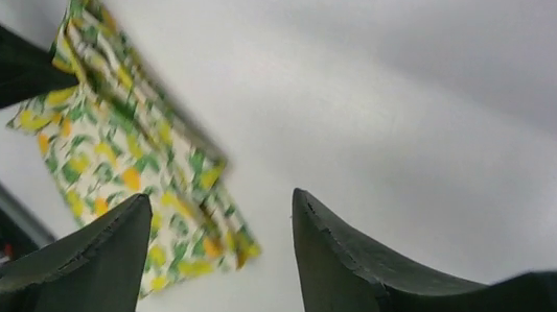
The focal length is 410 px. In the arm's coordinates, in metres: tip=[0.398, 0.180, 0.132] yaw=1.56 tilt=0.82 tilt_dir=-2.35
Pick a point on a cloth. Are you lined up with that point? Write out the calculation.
Cloth: at (113, 138)
Spot straight below the gripper: (337, 133)
Gap right in the picture: about -0.186 m
Gap up in the picture: about -0.032 m
Picture right, in the arm's axes = (cos(yaw), sin(yaw)) = (cos(1.56), sin(1.56)) = (0.011, 1.000)
Picture up, in the arm's axes = (-sin(yaw), cos(yaw)) = (-1.000, 0.011)
Move = gap right * picture right + gap up * picture up = -0.186 * (0.011, 1.000) + (-0.032) * (-1.000, 0.011) = (0.030, -0.186) m
Target = tip + move = (0.398, 0.180) + (0.030, -0.186) = (0.428, -0.006) m
Distance to move = sqrt(0.030^2 + (-0.186)^2) = 0.188 m
Lined up (within 0.02 m)? 0.188 >= 0.02, so no
